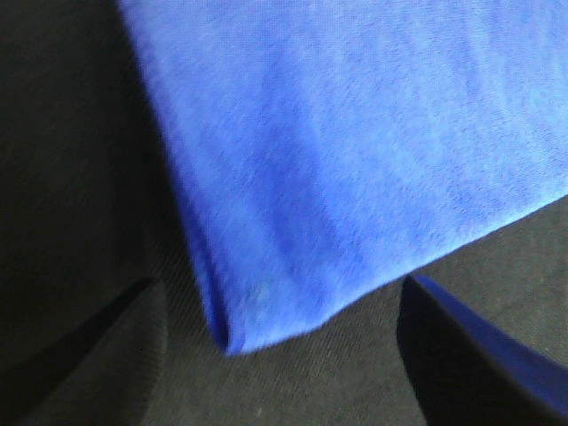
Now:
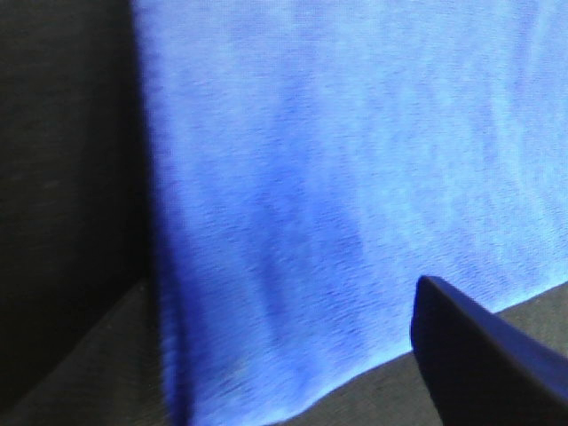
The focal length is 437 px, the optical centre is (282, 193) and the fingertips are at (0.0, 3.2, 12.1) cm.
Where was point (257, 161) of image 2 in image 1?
[252, 123]
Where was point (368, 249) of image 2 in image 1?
[364, 187]
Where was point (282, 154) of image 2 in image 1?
[274, 115]
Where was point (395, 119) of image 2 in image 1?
[375, 68]
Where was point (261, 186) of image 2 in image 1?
[259, 144]
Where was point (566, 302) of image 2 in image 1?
[565, 217]
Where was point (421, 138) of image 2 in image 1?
[402, 82]
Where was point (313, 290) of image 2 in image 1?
[318, 225]
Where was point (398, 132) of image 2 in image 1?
[380, 80]
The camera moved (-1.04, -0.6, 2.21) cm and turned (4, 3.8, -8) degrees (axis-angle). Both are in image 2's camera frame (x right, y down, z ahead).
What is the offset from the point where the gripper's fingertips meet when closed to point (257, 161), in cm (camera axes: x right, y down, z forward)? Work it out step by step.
In image 1: (252, 123)
Lens distortion: small
Without the rotation = (252, 123) rotated by (-4, -3.8, 8) degrees = (231, 148)
Parallax in x = 231 - 257 = -26 px
Pixels from centre = 231 - 282 = -51 px
Depth = (focal length * move right - pixels from centre * move ahead) / parallax = (437 * (-1.04) - (-51) * 2.21) / (-26) = (-454.48 - (-112.71)) / (-26) = -341.77 / (-26) = 13.1 cm
Right of the camera = (x - centre x) * depth / focal length = (257 - 282) * 13.1 / 437 = -0.7 cm
Down from the camera = (y - centre y) * depth / focal length = (161 - 193) * 13.1 / 437 = -1.0 cm
From the fingertips = (right, down, depth) - fingertips = (-0.7, -1.0, 13.1) - (0.0, 3.2, 12.1) = (-0.7, -4.2, 1.0) cm
Between the fingers? no
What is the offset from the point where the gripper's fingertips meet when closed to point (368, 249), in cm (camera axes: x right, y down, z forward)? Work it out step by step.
In image 1: (364, 187)
Lens distortion: small
Without the rotation = (364, 187) rotated by (-4, -3.8, 8) degrees = (332, 227)
Parallax in x = 332 - 368 = -36 px
Pixels from centre = 332 - 282 = 50 px
Depth = (focal length * move right - pixels from centre * move ahead) / parallax = (437 * (-1.04) - 50 * 2.21) / (-36) = (-454.48 - 110.5) / (-36) = -564.98 / (-36) = 15.7 cm
Right of the camera = (x - centre x) * depth / focal length = (368 - 282) * 15.7 / 437 = 3.1 cm
Down from the camera = (y - centre y) * depth / focal length = (249 - 193) * 15.7 / 437 = 2.0 cm
From the fingertips = (right, down, depth) - fingertips = (3.1, 2.0, 15.7) - (0.0, 3.2, 12.1) = (3.1, -1.2, 3.6) cm
Between the fingers? no
